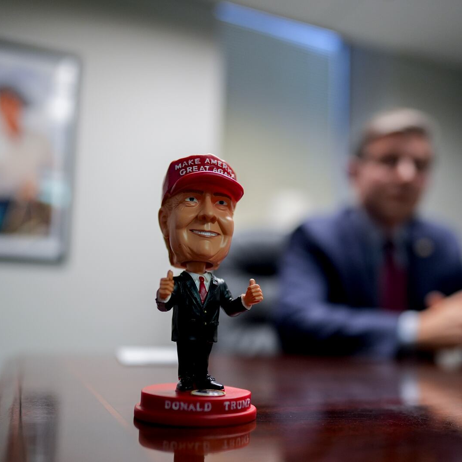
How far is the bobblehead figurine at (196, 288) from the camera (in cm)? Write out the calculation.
Endpoints: (210, 155), (194, 427)
Real size ≈ 25.6 cm
Size in the image = √((210 − 194)² + (427 − 155)²) = 272 px
Focal length ≈ 510 px
Depth = focal length × real size ÷ size in the image = 510 × 25.6 ÷ 272 = 48.0 cm
